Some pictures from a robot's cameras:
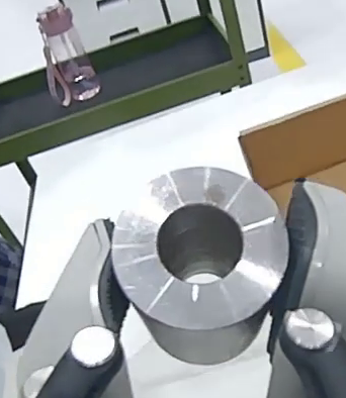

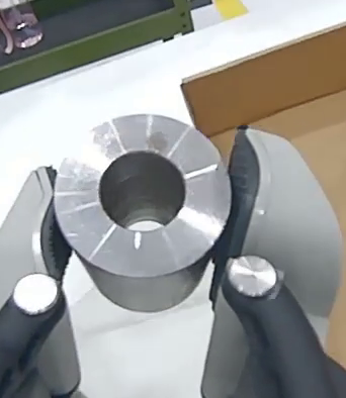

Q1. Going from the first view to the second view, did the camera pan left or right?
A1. right

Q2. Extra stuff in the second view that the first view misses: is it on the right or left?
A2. right

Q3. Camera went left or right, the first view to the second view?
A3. right

